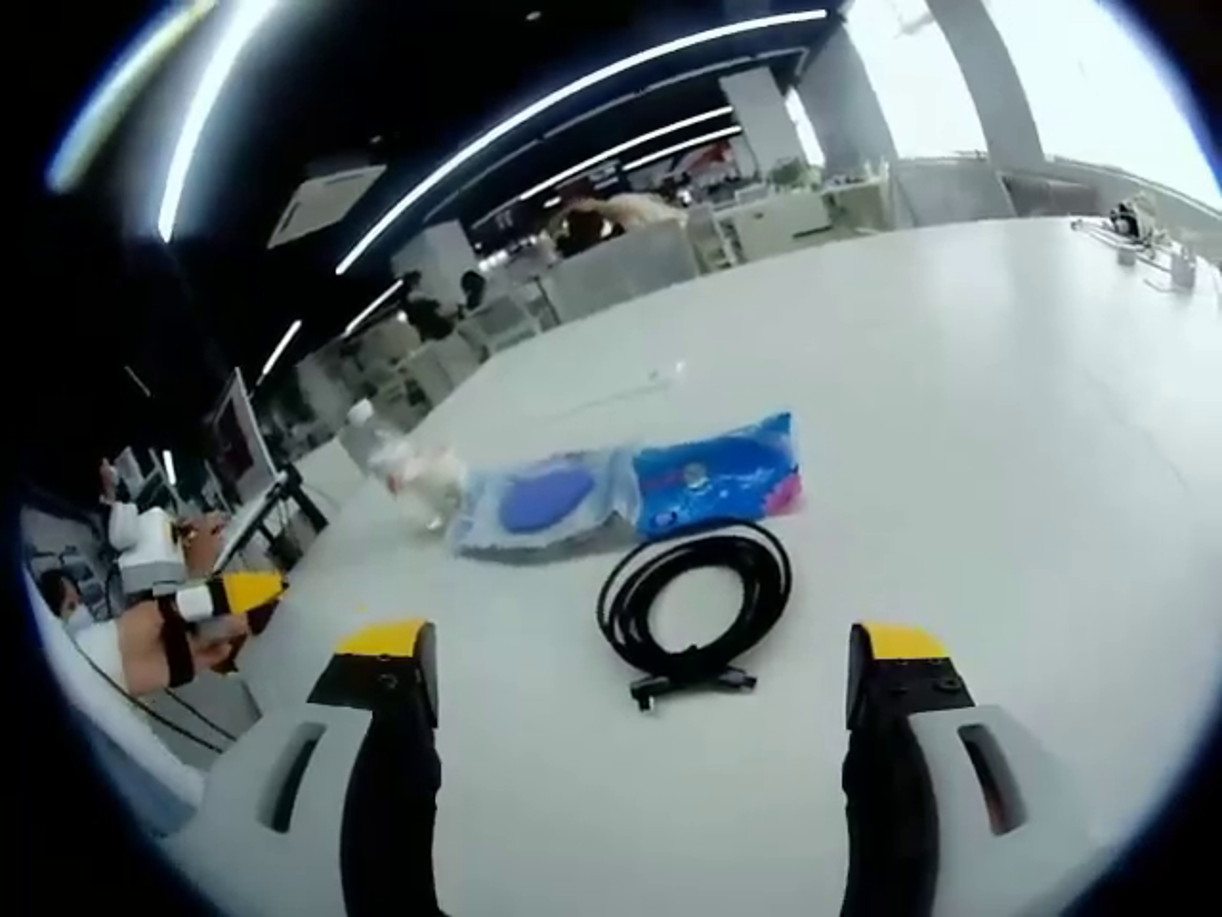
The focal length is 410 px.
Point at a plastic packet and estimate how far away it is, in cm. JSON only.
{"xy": [739, 472], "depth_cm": 29.3}
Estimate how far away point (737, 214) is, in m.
2.68
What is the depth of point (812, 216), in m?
2.94
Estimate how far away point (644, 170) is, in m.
4.68
